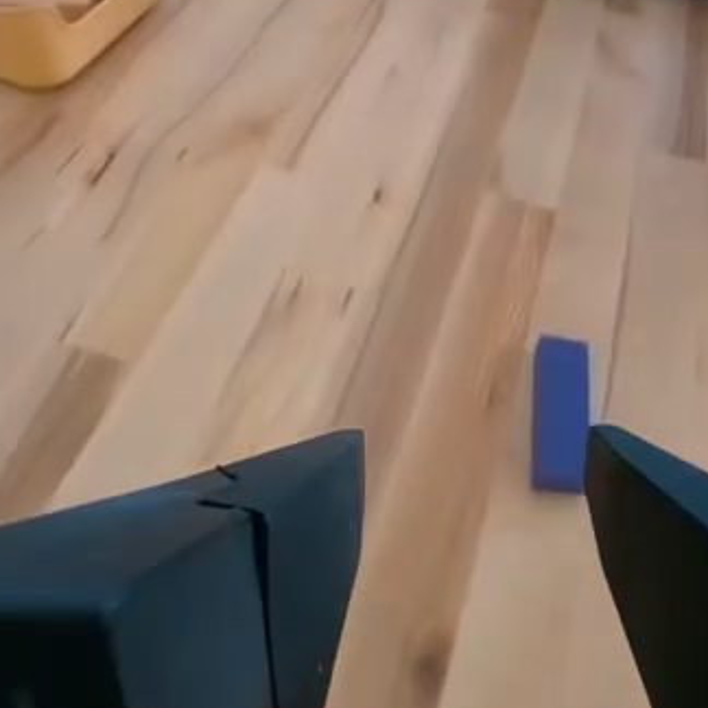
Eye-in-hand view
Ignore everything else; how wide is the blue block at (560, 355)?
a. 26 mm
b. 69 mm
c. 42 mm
a. 26 mm
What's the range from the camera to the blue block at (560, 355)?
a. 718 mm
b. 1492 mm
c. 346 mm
c. 346 mm
